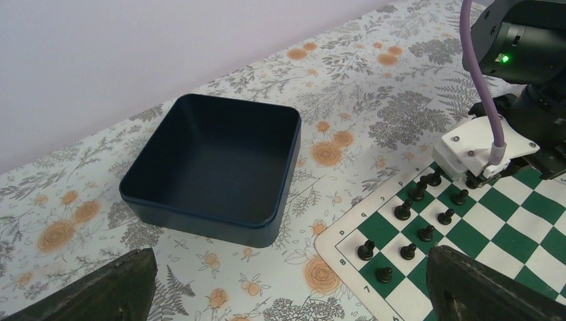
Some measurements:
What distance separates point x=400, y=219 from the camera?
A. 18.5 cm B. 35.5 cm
B
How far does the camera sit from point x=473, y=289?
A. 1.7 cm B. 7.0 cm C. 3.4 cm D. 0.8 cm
B
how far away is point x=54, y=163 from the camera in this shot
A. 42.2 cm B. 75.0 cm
A
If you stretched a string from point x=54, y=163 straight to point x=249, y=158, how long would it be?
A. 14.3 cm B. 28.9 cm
B
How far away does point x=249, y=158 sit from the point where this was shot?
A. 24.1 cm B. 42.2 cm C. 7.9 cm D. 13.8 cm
B
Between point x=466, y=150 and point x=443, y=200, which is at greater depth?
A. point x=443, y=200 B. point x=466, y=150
A
